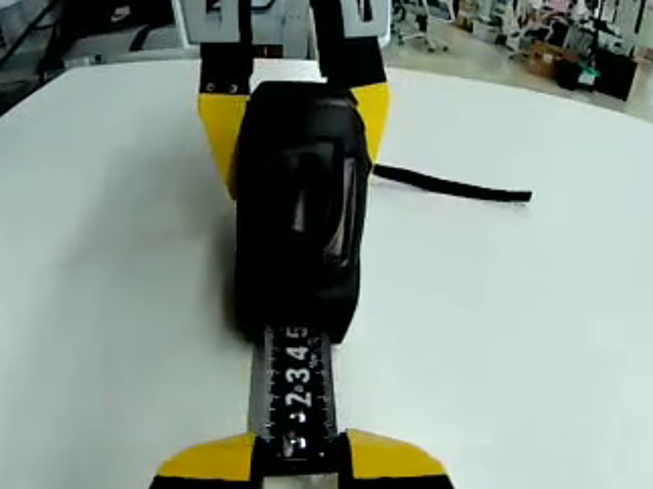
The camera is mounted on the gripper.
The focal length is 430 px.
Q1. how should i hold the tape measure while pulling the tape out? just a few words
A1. grip the case firmly, pull slowly

Q2. Work out how far the case near column 300, row 211 is from the camera's viewpoint. Measure in cm.
A2. 13.6 centimeters.

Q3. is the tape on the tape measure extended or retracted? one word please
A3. extended

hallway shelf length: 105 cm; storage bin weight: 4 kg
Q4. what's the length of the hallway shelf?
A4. the hallway shelf is 105 cm long.

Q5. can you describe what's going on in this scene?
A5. a black tape measure is held over a white table by a gripper with yellow fingers, while another pair of yellow fingers at the bottom grips the end of its tape. a black strap sticks out to the right, and a cluttered room with boxes and a chair is visible in the background.

